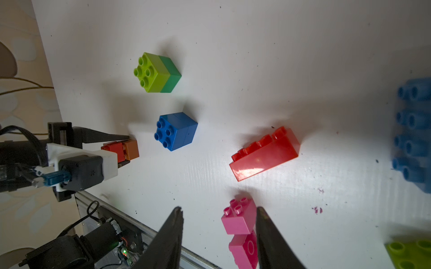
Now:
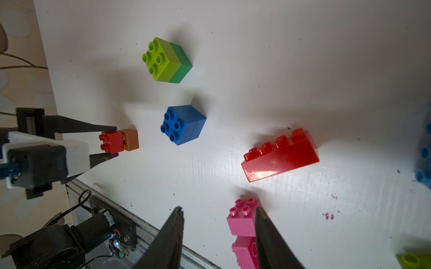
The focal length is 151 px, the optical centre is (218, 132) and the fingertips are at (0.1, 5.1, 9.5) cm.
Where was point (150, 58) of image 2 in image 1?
[141, 72]
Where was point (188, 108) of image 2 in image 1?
[180, 115]
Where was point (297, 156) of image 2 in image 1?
[279, 153]
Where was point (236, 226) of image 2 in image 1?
[230, 225]
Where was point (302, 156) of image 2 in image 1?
[284, 152]
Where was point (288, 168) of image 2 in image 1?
[271, 165]
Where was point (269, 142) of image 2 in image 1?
[255, 142]
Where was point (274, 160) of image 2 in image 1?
[258, 158]
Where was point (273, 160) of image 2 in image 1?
[257, 158]
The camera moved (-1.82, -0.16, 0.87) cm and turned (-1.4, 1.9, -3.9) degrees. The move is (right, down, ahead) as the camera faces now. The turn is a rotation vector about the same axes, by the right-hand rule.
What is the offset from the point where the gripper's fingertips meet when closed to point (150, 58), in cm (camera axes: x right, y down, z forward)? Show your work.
Same point in image 1: (141, 72)
Lens distortion: small
Without the rotation = (141, 72) rotated by (1.4, -1.9, 3.9) degrees = (138, 61)
Shift in x = 138 - 150 = -12 px
Pixels from centre = 138 - 218 = -80 px
Depth = (focal length × move right - pixels from centre × move ahead) / shift = (151 × (-1.82) - (-80) × 0.87) / (-12) = (-274.82 - (-69.6)) / (-12) = -205.22 / (-12) = 17.1 cm
Right of the camera ≈ -7.7 cm
Down from the camera ≈ -7.8 cm
From the fingertips = (right, down, depth) - fingertips = (-7.7, -7.8, 17.1) - (0.1, 5.1, 9.5) = (-7.8, -12.9, 7.6) cm
Is that point where the fingertips would close? no
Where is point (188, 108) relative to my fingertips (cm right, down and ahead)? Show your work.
Same point in image 1: (180, 115)
Lens distortion: small
Without the rotation = (180, 115) rotated by (1.4, -1.9, 3.9) degrees = (176, 108)
Shift in x = 176 - 188 = -12 px
Pixels from centre = 176 - 218 = -42 px
Depth = (focal length × move right - pixels from centre × move ahead) / shift = (151 × (-1.82) - (-42) × 0.87) / (-12) = (-274.82 - (-36.54)) / (-12) = -238.28 / (-12) = 19.9 cm
Right of the camera ≈ -4.0 cm
Down from the camera ≈ -2.9 cm
From the fingertips = (right, down, depth) - fingertips = (-4.0, -2.9, 19.9) - (0.1, 5.1, 9.5) = (-4.1, -8.0, 10.4) cm
Is that point where the fingertips would close? no
